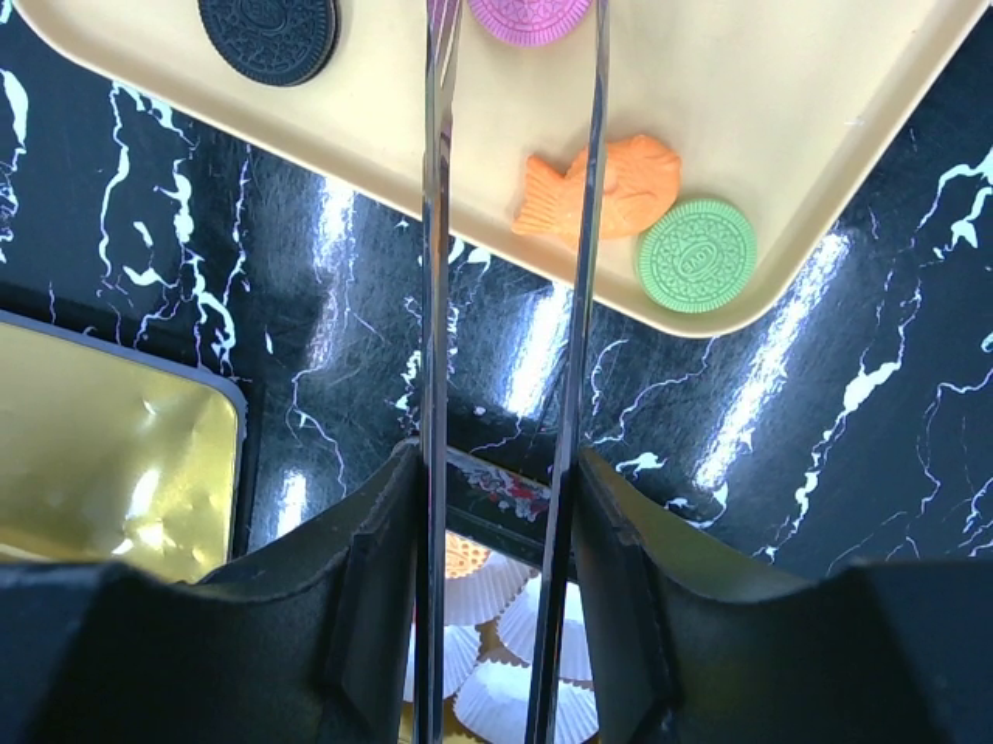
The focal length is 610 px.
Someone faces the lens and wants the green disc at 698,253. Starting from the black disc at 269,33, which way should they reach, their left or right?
left

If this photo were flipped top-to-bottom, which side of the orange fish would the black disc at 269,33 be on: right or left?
left

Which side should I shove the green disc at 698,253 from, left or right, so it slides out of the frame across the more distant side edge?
right

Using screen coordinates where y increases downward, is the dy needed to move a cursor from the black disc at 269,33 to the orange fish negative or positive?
positive

